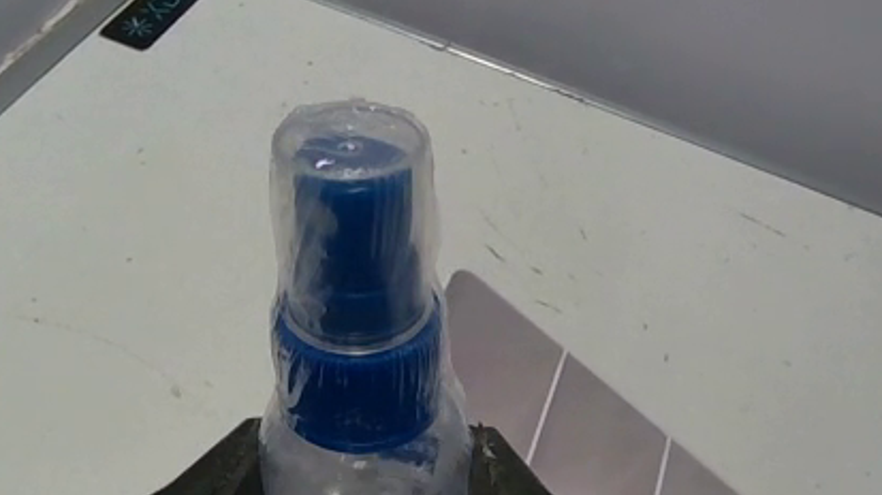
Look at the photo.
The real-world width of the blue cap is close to 0.019 m.
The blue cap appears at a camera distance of 0.102 m.
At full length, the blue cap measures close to 0.046 m.
